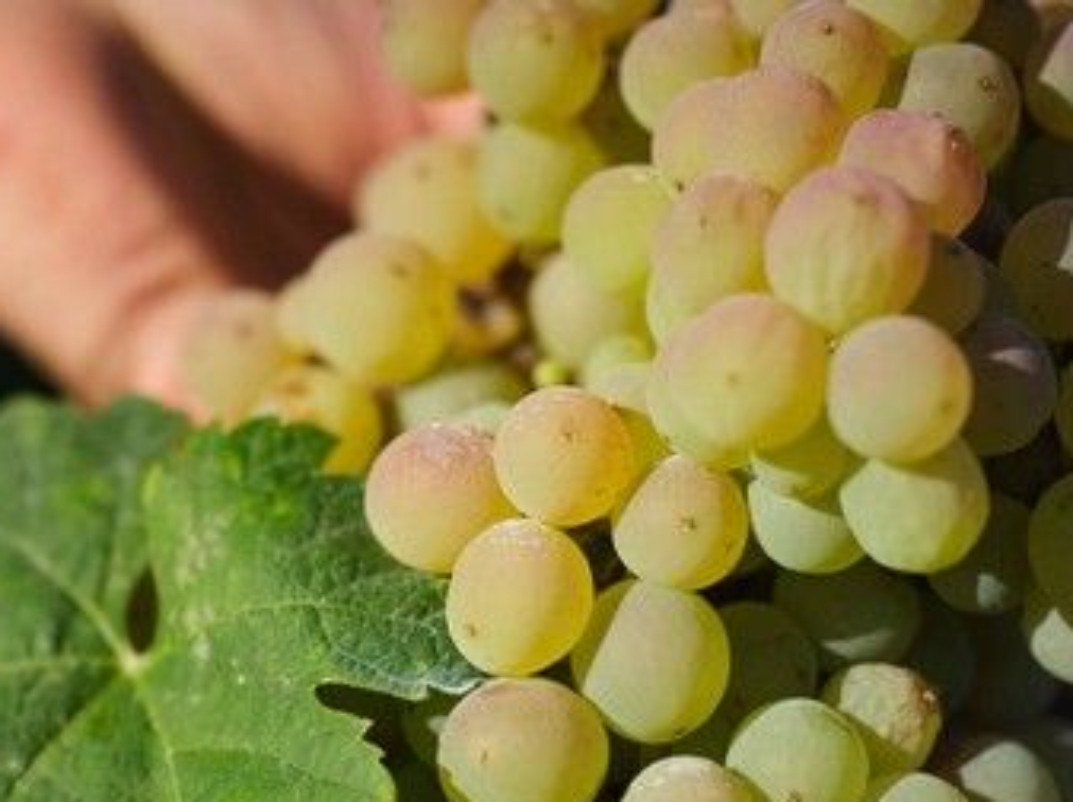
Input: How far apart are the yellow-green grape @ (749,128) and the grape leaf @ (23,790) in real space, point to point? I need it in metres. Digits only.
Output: 0.093
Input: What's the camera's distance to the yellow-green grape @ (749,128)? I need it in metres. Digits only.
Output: 0.276
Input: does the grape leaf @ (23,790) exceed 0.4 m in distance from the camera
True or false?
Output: False
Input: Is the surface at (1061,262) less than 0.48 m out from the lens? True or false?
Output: True
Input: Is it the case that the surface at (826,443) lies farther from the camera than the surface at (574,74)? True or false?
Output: False
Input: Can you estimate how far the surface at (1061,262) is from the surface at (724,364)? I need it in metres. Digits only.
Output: 0.035
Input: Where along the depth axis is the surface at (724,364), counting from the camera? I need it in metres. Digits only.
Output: 0.263
